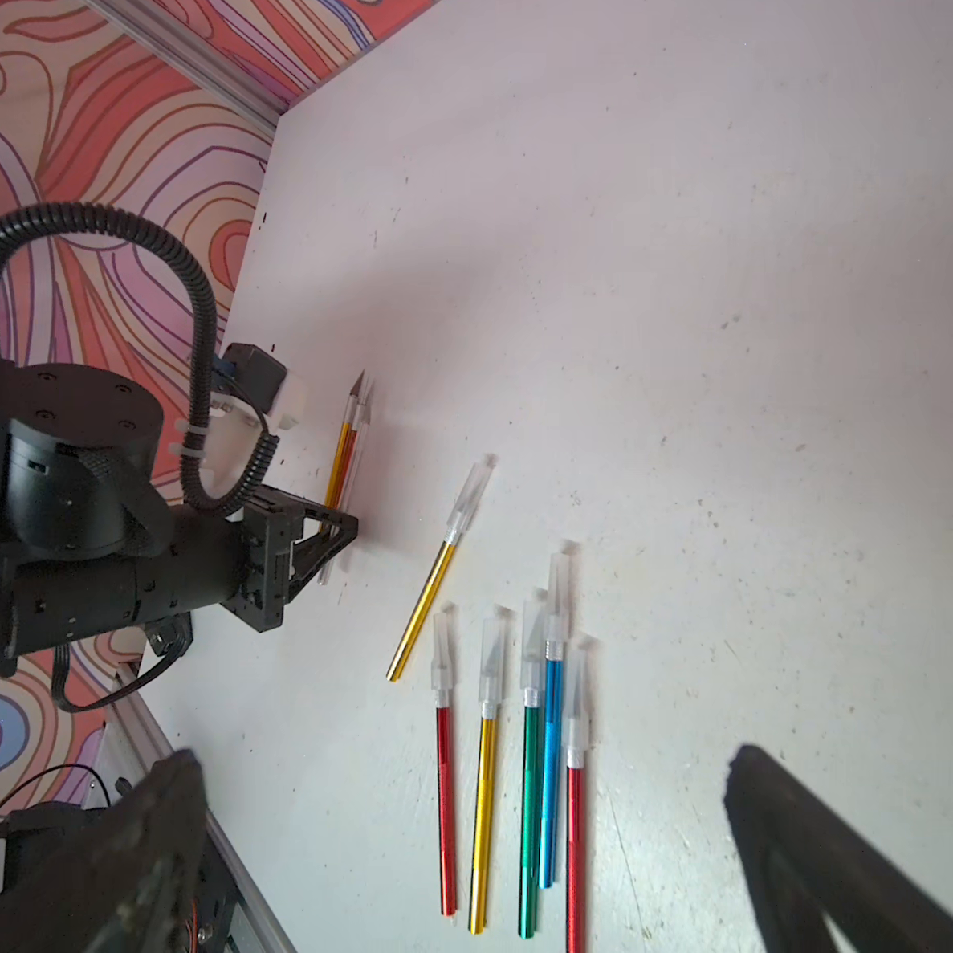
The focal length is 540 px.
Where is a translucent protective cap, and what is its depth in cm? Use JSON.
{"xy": [482, 469], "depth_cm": 33.8}
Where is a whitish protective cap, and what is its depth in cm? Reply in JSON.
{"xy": [444, 617], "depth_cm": 33.3}
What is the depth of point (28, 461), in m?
0.208
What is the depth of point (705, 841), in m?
0.214
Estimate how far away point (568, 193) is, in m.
0.335
